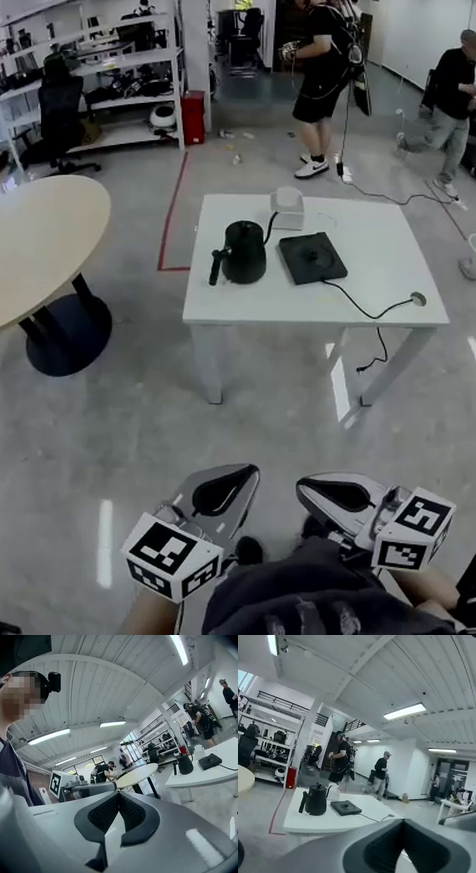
Is pixel (x=311, y=758) more distant from the camera than 3 m? Reply YES or NO.
=> YES
Which is nearer to the camera, would you say: pixel (x=419, y=790) or the kettle seen at (x=318, y=799)? Use a full sentence.
=> For pixel (x=419, y=790) versus the kettle seen at (x=318, y=799), closer to the camera is the kettle seen at (x=318, y=799).
Estimate how far from the lens pixel (x=318, y=689) is. Use a full sentence.
=> The estimated depth of pixel (x=318, y=689) from the camera is 3.16 m.
How far back from the lens is pixel (x=318, y=797)? Use a full sentence.
=> From where the picture was taken, pixel (x=318, y=797) is about 0.60 m away.
